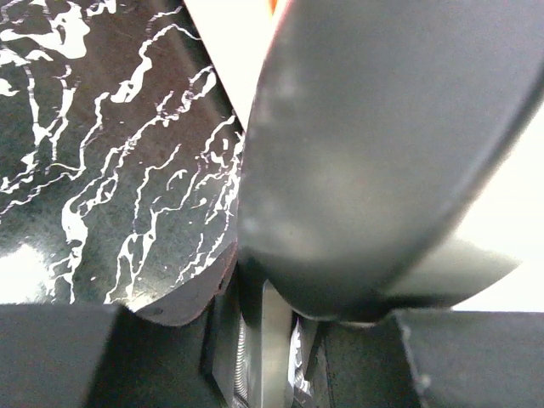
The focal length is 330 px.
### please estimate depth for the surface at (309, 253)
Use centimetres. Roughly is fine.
Around 7 cm.

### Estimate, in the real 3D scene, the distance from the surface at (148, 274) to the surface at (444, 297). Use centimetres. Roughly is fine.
Around 28 cm.

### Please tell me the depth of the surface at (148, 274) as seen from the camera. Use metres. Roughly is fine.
Around 0.29 m.

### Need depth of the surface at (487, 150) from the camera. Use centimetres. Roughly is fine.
Around 4 cm.

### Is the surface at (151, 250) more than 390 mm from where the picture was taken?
No.

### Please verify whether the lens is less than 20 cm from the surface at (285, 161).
Yes.

